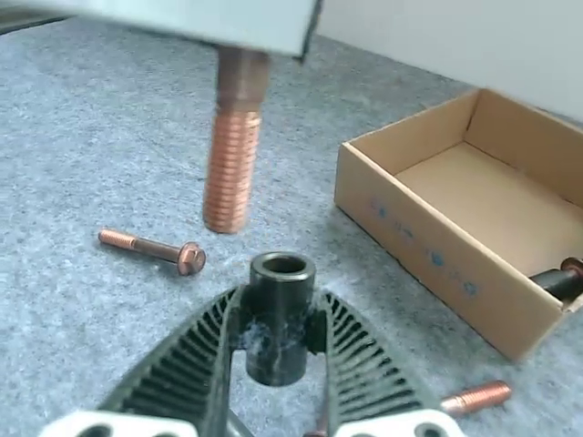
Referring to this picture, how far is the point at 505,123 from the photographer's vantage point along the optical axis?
0.325m

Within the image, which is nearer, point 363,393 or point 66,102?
point 363,393

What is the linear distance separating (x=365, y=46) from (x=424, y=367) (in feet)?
1.390

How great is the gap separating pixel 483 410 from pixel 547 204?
0.176 meters

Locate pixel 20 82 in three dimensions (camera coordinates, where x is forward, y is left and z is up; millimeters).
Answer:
(448, 308, 149)

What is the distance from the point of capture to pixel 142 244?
261mm

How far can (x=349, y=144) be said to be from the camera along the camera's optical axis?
26.5 centimetres

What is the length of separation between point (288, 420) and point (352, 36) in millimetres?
470

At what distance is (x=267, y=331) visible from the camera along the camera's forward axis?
111 millimetres

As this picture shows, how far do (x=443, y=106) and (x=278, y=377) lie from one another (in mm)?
260

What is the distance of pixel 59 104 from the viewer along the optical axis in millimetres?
412

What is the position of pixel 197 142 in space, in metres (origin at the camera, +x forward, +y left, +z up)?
(0.364, 0.093, 0.068)

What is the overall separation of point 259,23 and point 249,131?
2.3 centimetres

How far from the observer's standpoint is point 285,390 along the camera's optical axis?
0.205 metres

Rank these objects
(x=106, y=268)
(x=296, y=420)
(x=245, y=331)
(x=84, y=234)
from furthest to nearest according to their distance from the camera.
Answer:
(x=84, y=234), (x=106, y=268), (x=296, y=420), (x=245, y=331)

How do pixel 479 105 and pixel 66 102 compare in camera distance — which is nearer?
pixel 479 105

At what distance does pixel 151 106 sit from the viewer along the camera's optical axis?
1.342 feet

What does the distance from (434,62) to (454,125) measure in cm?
16.8

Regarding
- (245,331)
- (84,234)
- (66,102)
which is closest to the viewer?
(245,331)

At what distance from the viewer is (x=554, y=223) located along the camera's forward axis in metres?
0.292

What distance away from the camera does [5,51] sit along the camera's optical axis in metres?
0.510

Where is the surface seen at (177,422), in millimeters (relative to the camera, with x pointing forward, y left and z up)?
(73, 22, -36)

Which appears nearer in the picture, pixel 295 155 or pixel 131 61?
pixel 295 155
